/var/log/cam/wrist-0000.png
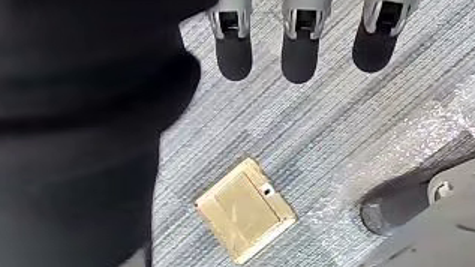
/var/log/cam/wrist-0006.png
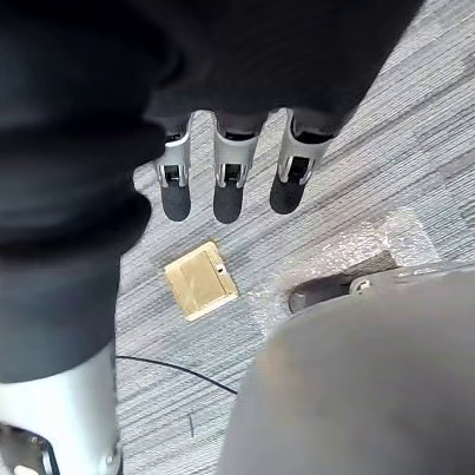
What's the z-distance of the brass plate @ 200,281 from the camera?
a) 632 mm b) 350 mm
a
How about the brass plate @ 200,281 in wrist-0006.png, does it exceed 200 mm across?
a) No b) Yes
a
